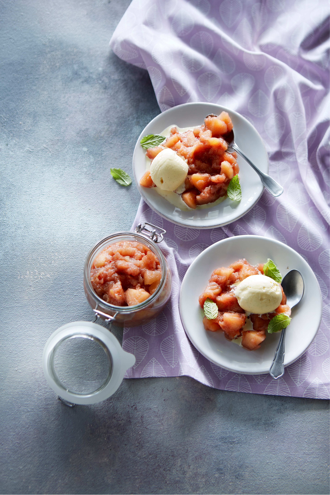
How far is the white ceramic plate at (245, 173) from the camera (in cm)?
128.6
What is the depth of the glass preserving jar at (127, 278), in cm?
119.6
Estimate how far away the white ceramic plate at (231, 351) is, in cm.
124.7
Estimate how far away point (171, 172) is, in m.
1.253
